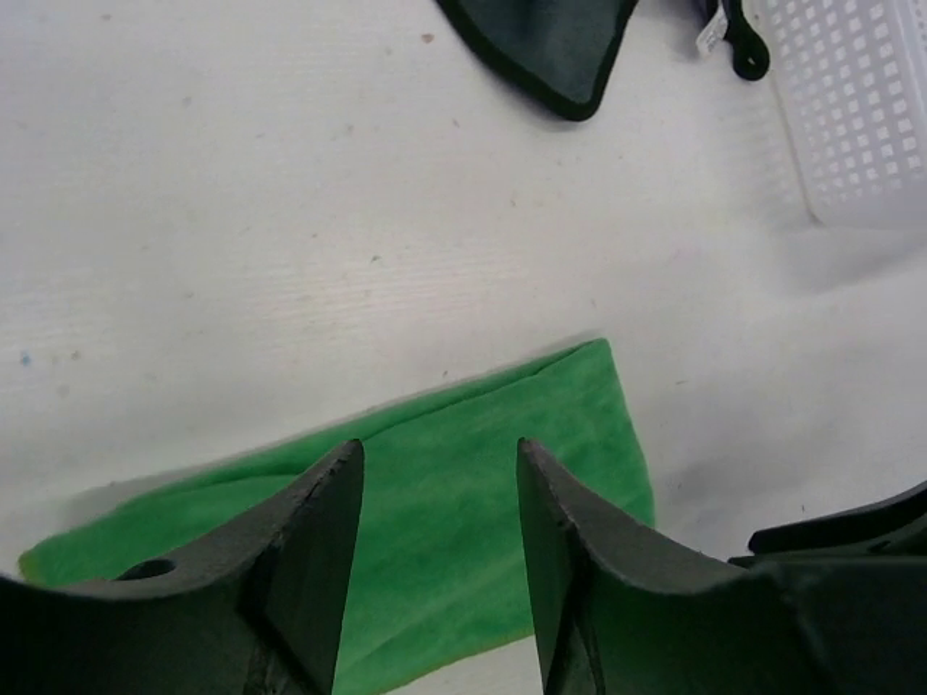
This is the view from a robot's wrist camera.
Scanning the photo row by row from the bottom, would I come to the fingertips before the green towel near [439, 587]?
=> No.
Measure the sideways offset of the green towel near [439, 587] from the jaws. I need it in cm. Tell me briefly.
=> 0.8 centimetres to the left, approximately.
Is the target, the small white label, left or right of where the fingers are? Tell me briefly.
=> Right for the small white label.
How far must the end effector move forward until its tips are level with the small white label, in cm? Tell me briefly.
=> Looks like 30.0 centimetres.
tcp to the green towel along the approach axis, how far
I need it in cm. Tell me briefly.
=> Estimated 2.0 centimetres.
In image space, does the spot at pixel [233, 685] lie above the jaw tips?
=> No.
